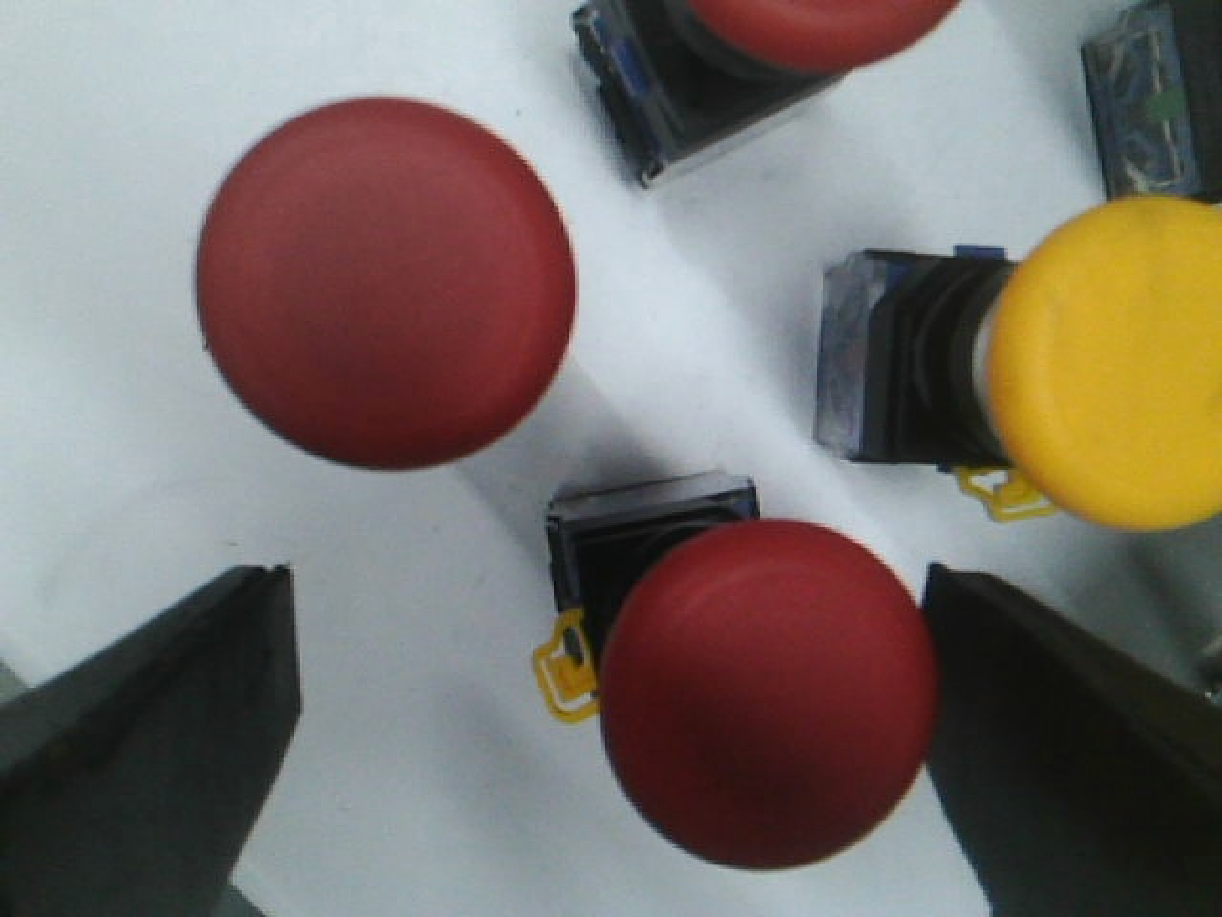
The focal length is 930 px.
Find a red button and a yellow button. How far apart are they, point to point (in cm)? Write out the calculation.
Red button: at (388, 287), depth ≈ 9.5 cm
Yellow button: at (1104, 344), depth ≈ 10.6 cm
Difference in the image plane ≈ 7.8 cm
Depth difference = 10.6 - 9.5 = 1.1 cm
Total distance = √(difference in the image plane² + depth difference²) = √(7.8² + 1.1²) = 7.9 cm
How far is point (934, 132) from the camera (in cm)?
18.0
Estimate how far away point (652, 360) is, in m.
0.18
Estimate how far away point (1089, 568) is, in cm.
18.7
